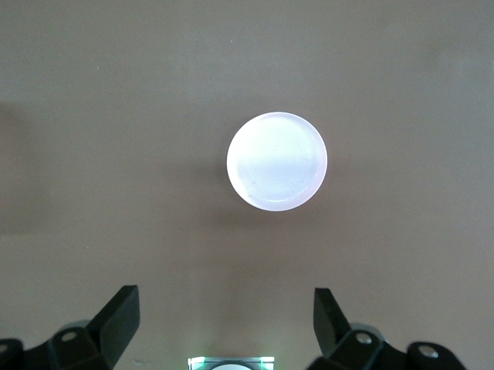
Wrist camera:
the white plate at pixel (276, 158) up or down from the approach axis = up
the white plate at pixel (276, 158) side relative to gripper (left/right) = right
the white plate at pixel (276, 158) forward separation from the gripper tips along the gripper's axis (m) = 0.41
